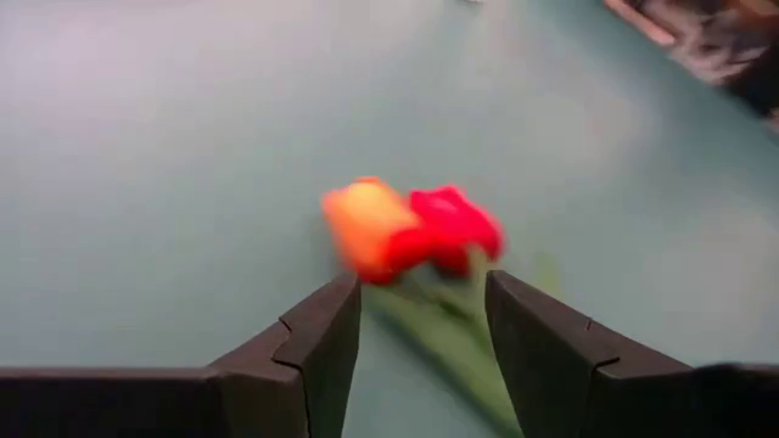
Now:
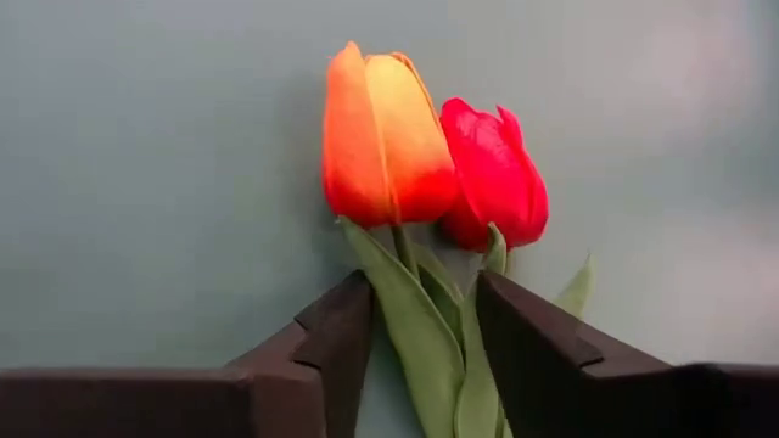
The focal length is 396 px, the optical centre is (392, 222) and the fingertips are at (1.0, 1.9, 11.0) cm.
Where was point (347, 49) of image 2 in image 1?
[334, 190]
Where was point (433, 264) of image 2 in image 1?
[443, 291]
